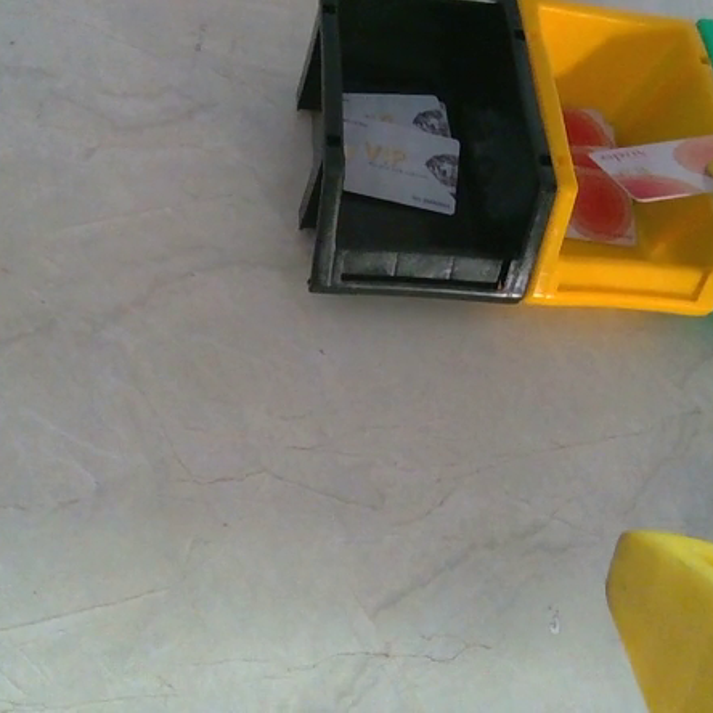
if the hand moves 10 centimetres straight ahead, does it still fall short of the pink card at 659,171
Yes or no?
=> yes
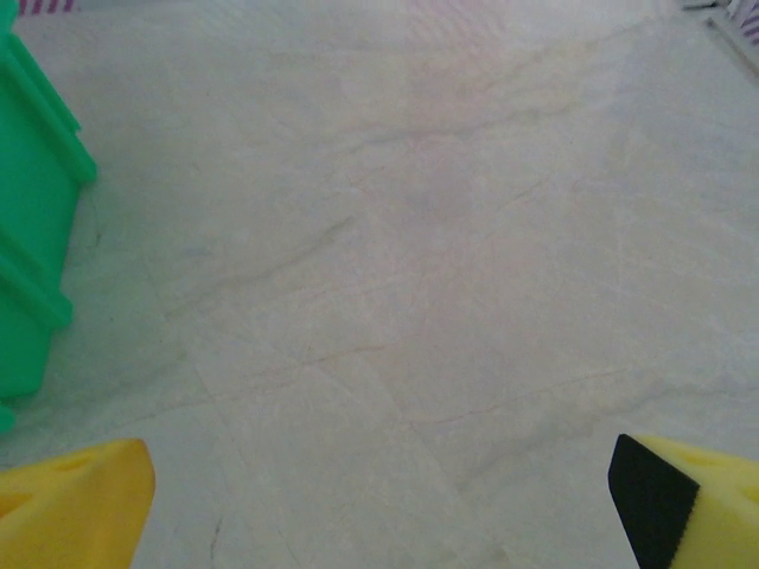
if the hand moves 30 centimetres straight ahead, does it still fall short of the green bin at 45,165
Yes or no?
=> no
